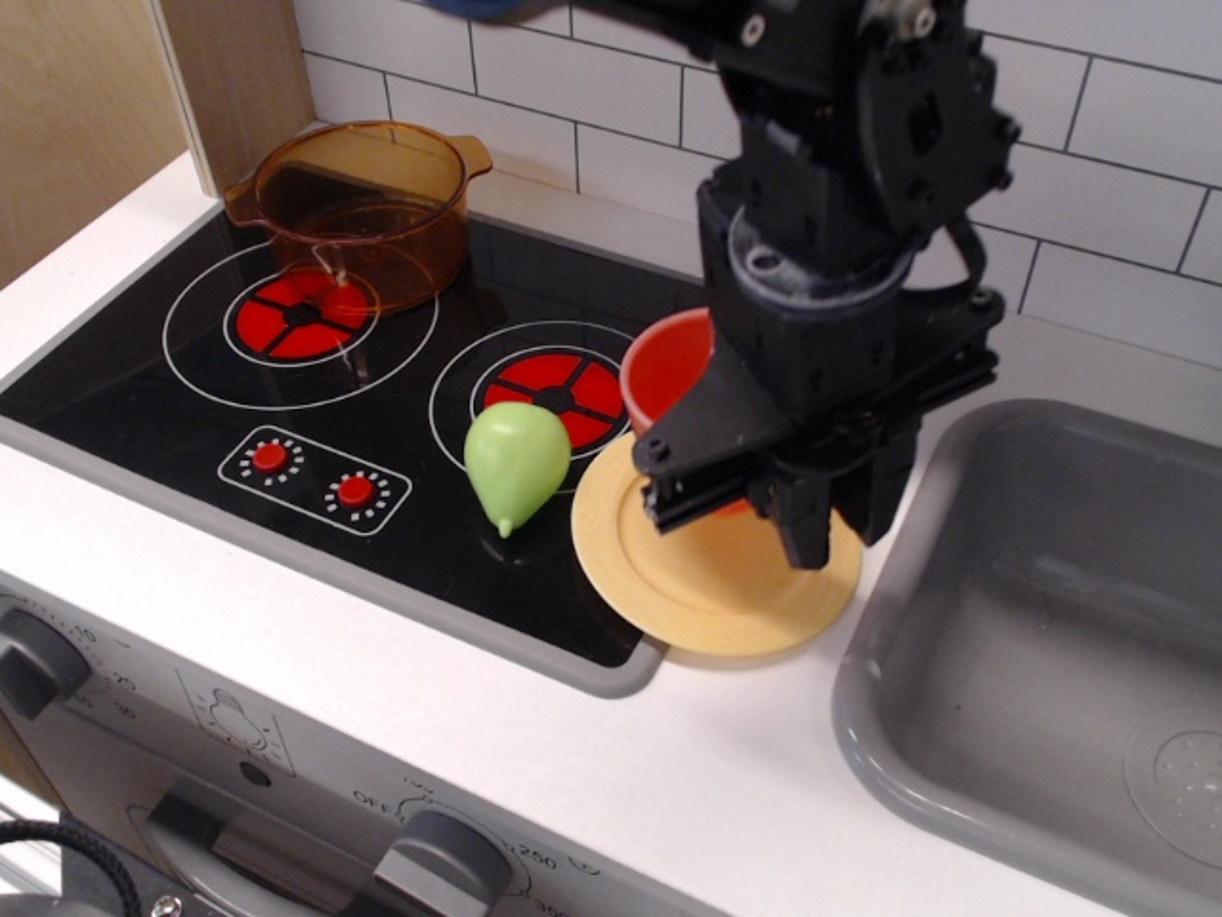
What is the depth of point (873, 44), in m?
0.187
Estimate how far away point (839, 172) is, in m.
0.216
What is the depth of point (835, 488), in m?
0.336
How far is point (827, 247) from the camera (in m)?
0.231
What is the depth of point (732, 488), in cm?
29.5
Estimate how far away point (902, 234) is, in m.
0.226
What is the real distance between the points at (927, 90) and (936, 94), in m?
0.002
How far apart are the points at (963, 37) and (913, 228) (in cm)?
3.9
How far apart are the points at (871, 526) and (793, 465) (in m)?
0.047
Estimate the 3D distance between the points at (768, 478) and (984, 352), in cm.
7.0
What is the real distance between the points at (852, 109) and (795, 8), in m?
0.051
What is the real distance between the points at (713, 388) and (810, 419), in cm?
2.6
